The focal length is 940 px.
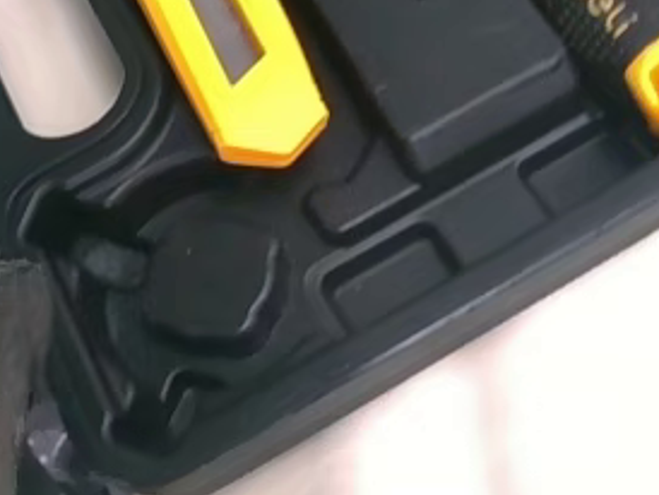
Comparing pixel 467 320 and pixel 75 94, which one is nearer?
pixel 467 320

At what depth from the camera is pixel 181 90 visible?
0.20 meters

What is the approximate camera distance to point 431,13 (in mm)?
198

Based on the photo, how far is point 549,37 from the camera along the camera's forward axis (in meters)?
0.19

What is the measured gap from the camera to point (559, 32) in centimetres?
19.5

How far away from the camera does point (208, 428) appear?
0.562ft

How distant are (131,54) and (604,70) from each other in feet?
0.33

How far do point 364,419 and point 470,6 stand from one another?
8.9cm

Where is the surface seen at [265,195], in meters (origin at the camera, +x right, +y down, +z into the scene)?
(-0.014, -0.011, 0.198)

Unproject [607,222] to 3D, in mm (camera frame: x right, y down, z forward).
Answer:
(52, -5, 177)

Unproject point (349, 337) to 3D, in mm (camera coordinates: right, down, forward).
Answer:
(4, 17, 178)

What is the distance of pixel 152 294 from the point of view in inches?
7.38

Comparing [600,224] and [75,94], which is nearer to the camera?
[600,224]

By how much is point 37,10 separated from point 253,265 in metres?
0.11

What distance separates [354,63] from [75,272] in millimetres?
72

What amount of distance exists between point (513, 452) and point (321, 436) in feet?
0.13

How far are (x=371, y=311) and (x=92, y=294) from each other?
57 millimetres

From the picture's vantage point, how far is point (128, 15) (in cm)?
20.6

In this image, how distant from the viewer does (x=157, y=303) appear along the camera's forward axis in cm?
18.6

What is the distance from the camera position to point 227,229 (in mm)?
191
